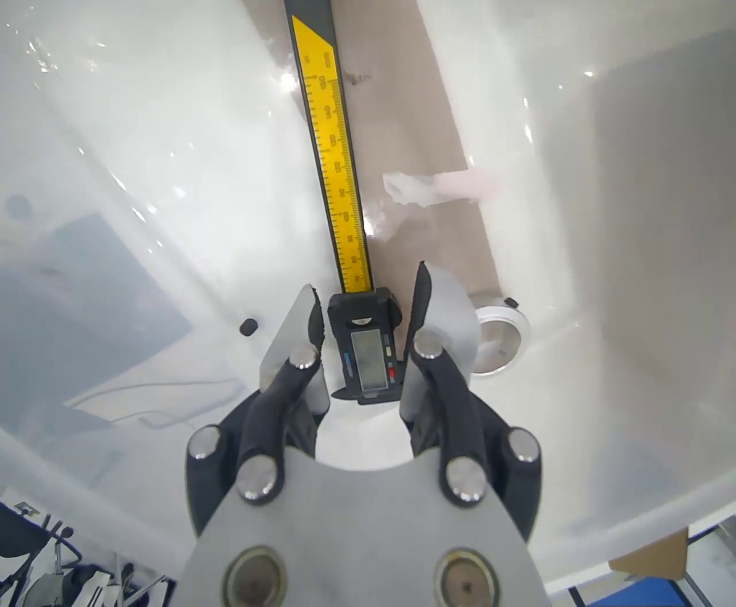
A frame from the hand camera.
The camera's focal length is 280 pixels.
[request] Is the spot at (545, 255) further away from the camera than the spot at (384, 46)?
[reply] Yes
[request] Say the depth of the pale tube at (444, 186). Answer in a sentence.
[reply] It's about 12.2 centimetres away.
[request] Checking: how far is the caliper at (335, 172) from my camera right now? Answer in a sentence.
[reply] I'd estimate 10.9 centimetres.
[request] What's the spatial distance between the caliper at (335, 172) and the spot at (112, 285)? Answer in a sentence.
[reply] That's roughly 13.0 centimetres.
